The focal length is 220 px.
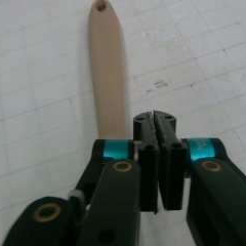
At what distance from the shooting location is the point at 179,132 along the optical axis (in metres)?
0.139

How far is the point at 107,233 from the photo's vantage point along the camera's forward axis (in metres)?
0.048

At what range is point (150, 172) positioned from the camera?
0.077 m

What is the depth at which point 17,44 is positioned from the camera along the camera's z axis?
17.9 cm

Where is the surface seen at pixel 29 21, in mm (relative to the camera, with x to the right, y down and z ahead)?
(-79, -86, 188)

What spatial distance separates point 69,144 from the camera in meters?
0.144

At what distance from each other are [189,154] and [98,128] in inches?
3.03

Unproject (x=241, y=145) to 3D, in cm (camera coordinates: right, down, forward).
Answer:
(7.2, 1.3, 13.3)

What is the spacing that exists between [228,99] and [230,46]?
1.78 inches

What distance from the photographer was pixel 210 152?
80 millimetres

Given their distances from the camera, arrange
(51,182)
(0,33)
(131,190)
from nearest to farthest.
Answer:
(131,190) → (51,182) → (0,33)

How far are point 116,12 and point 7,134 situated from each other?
4.99 inches

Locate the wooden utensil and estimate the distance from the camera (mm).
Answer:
[110,72], 160 mm

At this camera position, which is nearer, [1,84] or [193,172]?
[193,172]

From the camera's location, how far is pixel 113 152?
83 mm

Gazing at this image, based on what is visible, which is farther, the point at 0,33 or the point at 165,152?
the point at 0,33

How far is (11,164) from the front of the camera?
142 mm

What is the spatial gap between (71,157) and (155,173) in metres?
0.078
